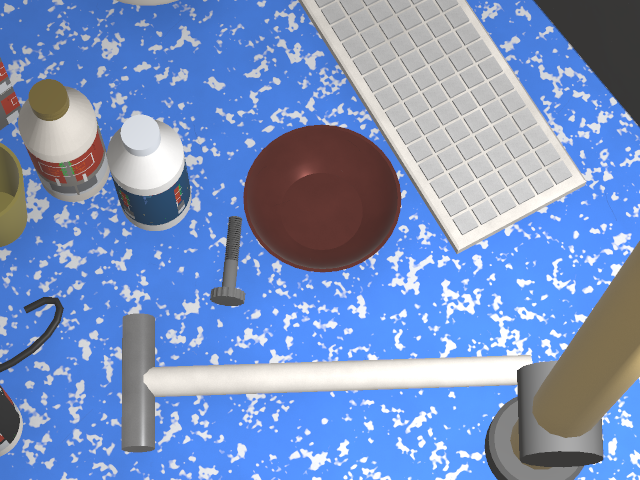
> What depth does the camera see the bottle located at (x=64, y=141) at, in metres? Number only.
1.17
> Can you tell how far the bolt located at (x=230, y=268) is from the camera, in metres? Number only.
1.24
> Work out how far pixel (x=333, y=274) is from the camera's viewpoint. Give it in metres. Number only.
1.26
> What's the depth of the hammer located at (x=280, y=377) in this frame, in metres? Number only.
1.20
> Depth reading at pixel (x=43, y=301), in metres? Number only.
1.24
> Work out how far pixel (x=450, y=258) is from the camera's viewpoint. Give it in metres. Number only.
1.27
> How much is the distance from the bottle located at (x=64, y=141) to the hammer located at (x=280, y=377), in metres? Number only.
0.26
> Range to pixel (x=74, y=154), in metres? Number only.
1.19
